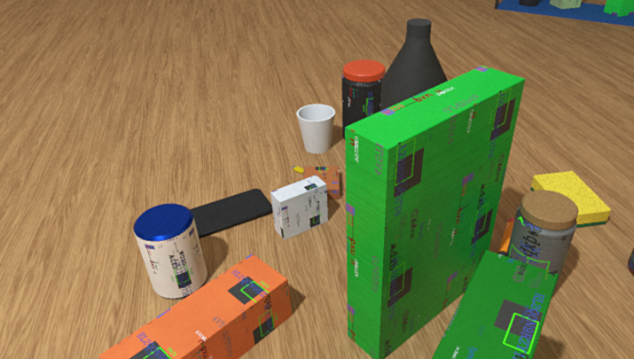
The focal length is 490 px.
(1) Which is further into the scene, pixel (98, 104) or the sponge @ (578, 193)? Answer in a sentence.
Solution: Pixel (98, 104) is further.
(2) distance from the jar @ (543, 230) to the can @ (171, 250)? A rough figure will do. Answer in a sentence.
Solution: It's about 45 cm.
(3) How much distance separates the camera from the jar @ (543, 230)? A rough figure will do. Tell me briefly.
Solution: Roughly 56 cm.
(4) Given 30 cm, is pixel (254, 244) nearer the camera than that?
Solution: no
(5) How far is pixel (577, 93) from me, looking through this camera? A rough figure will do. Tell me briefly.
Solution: Around 112 cm.
